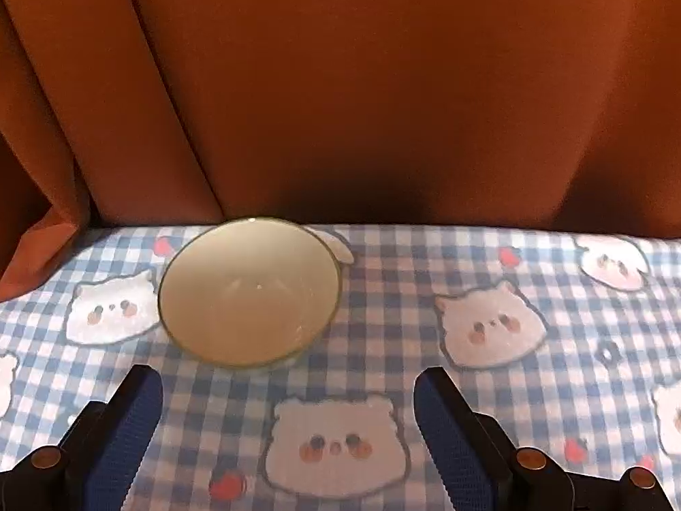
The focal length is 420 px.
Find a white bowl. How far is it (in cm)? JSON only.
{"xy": [246, 293], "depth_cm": 32.1}
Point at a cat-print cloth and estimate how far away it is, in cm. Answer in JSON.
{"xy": [288, 494], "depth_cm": 25.3}
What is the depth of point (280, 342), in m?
0.297
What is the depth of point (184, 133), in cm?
32.4
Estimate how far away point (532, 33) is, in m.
0.222
